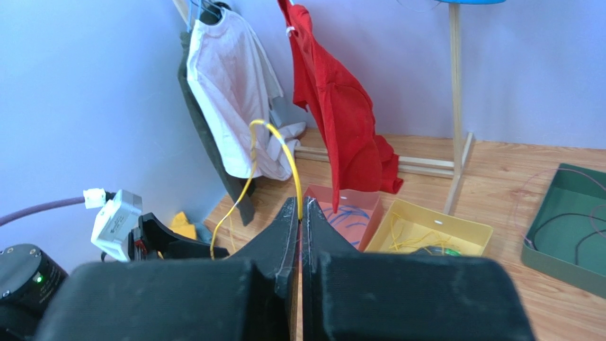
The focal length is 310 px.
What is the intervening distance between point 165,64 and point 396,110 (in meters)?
0.628

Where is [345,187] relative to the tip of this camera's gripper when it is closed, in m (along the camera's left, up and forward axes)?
(-0.089, -0.017, 0.428)

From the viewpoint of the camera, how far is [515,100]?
2.086 feet

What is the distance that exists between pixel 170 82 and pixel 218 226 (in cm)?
41.1

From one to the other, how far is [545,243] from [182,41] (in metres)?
0.779

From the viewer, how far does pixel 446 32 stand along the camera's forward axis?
2.016 feet

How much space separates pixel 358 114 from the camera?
0.505 metres

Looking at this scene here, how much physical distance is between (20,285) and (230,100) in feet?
1.617

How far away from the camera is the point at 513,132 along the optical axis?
2.268ft

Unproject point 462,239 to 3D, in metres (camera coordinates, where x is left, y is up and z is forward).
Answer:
(-0.317, -0.135, 0.588)

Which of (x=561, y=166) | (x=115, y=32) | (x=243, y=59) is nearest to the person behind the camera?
(x=561, y=166)

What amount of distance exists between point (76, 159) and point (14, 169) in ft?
0.344

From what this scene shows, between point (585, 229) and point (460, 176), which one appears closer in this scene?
point (585, 229)

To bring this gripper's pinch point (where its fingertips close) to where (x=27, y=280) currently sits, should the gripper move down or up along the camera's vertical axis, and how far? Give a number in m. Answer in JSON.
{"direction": "down", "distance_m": 0.077}

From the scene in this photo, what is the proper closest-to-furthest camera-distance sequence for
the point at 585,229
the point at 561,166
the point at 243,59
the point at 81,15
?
the point at 585,229 < the point at 561,166 < the point at 81,15 < the point at 243,59

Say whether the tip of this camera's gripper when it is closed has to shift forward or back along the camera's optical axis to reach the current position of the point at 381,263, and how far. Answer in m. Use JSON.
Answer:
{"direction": "back", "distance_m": 0.116}

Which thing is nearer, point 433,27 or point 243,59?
point 433,27

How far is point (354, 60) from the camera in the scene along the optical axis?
774 millimetres

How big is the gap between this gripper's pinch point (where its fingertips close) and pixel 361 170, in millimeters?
421

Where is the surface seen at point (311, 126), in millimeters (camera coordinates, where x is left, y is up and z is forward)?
(-43, 146, 1035)

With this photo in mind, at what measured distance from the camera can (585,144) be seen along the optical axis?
2.061 feet

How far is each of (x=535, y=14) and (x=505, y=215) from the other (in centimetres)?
36.3

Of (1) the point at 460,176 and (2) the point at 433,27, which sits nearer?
(2) the point at 433,27

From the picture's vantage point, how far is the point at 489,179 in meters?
0.664

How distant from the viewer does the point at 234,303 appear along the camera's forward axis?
3.3 centimetres

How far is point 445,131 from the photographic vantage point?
785 millimetres

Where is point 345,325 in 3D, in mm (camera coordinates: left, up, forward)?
(-5, -15, 30)
